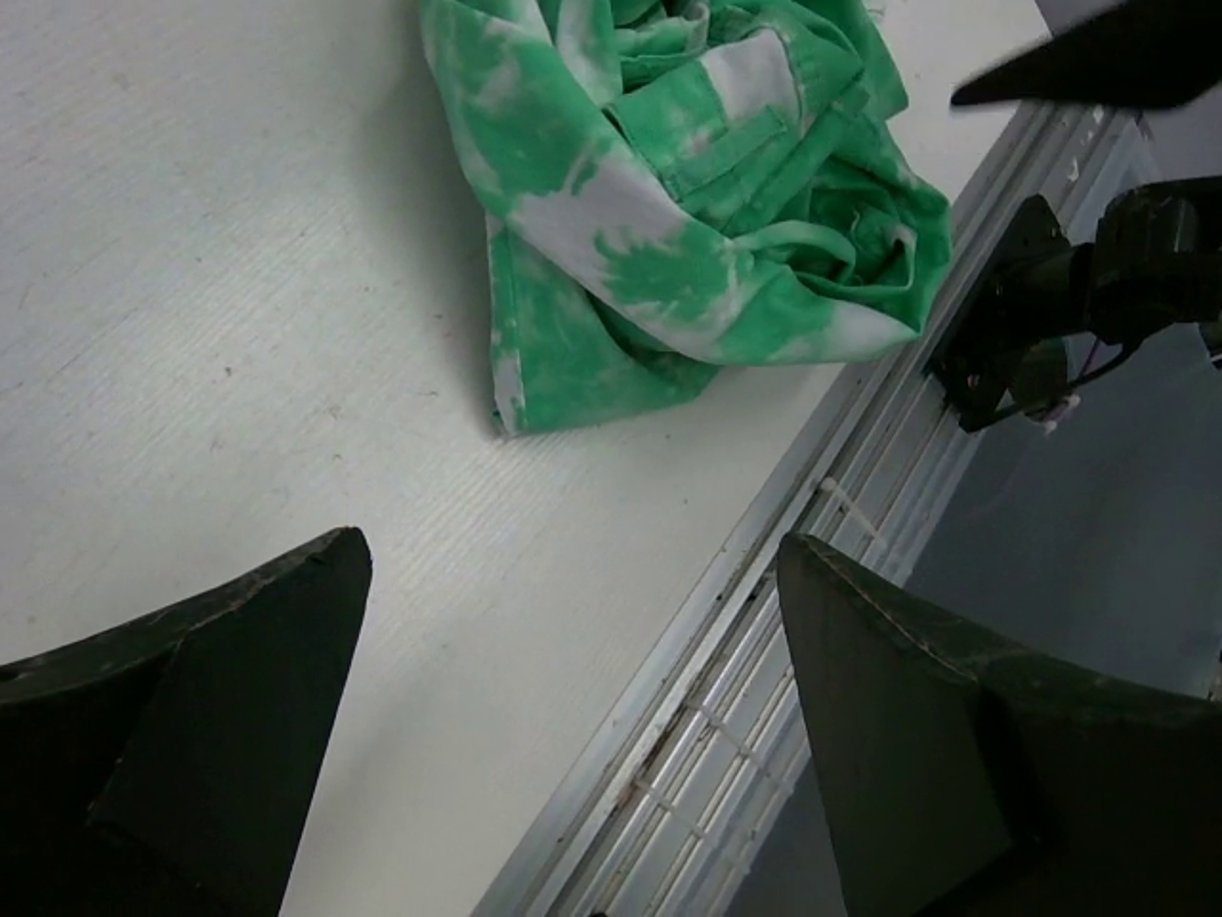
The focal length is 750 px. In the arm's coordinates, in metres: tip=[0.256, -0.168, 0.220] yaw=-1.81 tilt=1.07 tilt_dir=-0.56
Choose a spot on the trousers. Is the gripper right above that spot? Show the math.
Trousers: at (669, 211)
Spot straight below the gripper: (351, 541)
Gap right in the picture ≈ 0.080 m
Gap up in the picture ≈ 0.119 m
Picture right, in the arm's axes = (cos(yaw), sin(yaw)) = (cos(-1.81), sin(-1.81)) = (-0.237, -0.972)
Picture up, in the arm's axes = (-sin(yaw), cos(yaw)) = (0.972, -0.237)
Move = gap right × picture right + gap up × picture up = 0.080 × (-0.237, -0.972) + 0.119 × (0.972, -0.237) = (0.097, -0.106) m
Goal = tip + move = (0.256, -0.168) + (0.097, -0.106) = (0.353, -0.274) m
Distance to move = √(0.097² + (-0.106)²) = 0.144 m
Lined up (within 0.02 m)? 0.144 ≥ 0.02, so no
